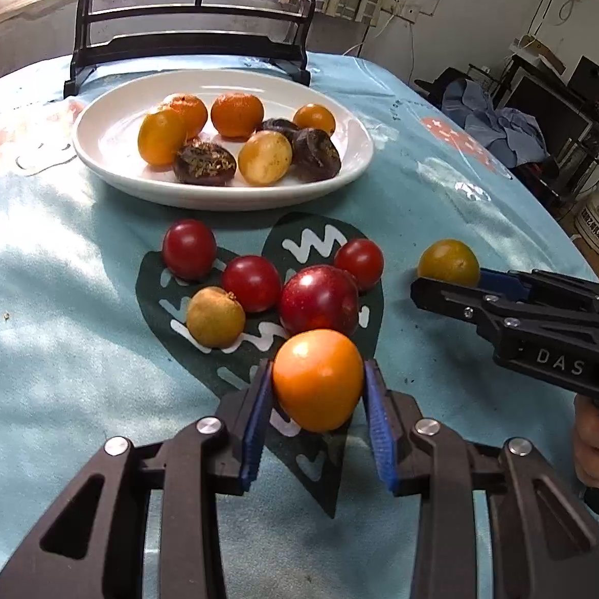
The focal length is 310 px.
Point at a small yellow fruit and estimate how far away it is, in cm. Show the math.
Position in the image: (215, 319)
Edges: (189, 305), (242, 332)
Span in the image = √((242 − 189)² + (332 − 305)²) = 59 px
Actual span ≈ 2.6 cm
Distance from the camera = focal length × actual span ÷ span in the image = 310 × 2.6 ÷ 59 = 13.7 cm
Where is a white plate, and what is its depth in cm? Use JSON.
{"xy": [105, 132], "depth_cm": 19.7}
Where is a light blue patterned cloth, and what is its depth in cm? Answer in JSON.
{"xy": [48, 254], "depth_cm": 13.4}
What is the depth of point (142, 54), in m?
0.308
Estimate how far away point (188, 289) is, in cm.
15.6
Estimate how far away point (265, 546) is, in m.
0.092
